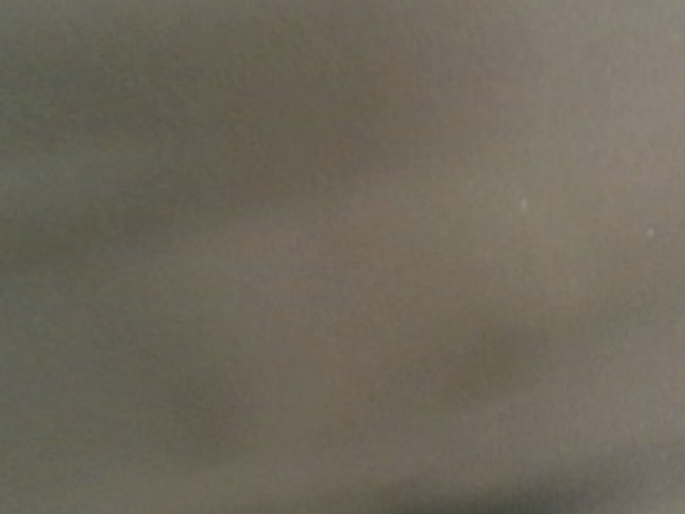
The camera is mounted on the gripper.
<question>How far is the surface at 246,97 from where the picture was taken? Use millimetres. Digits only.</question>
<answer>147</answer>
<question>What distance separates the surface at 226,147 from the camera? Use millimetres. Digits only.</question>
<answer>150</answer>
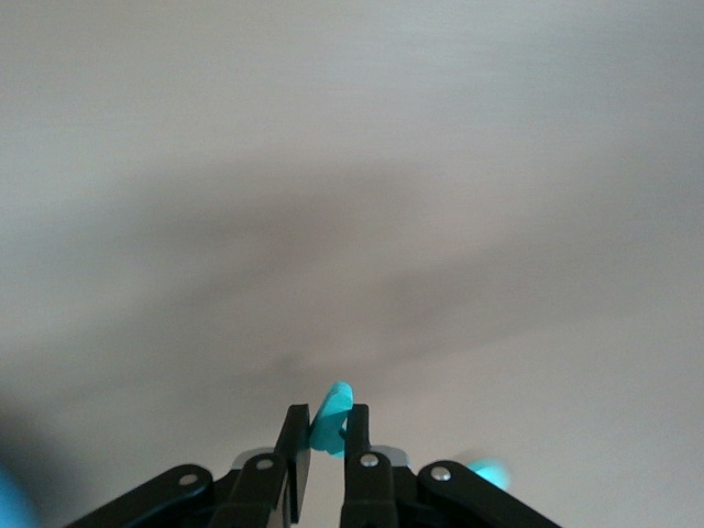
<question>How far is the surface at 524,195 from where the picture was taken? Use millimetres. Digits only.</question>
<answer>196</answer>
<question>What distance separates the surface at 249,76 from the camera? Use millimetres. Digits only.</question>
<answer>173</answer>
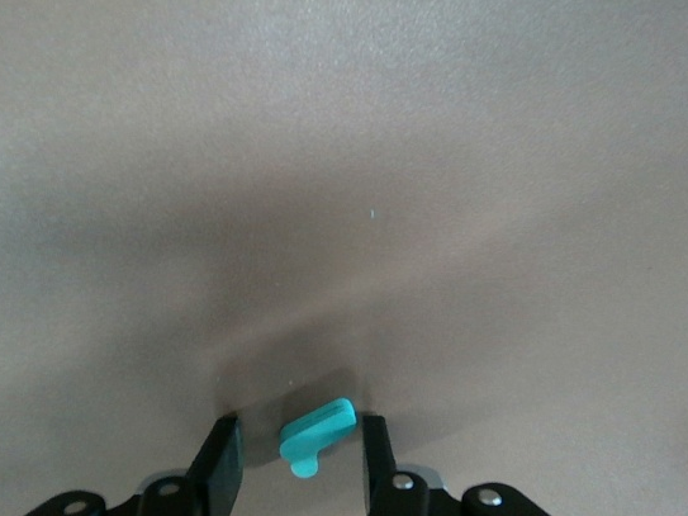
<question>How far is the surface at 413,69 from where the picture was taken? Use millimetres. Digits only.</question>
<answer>131</answer>
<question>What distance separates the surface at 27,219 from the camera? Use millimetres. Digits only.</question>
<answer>130</answer>
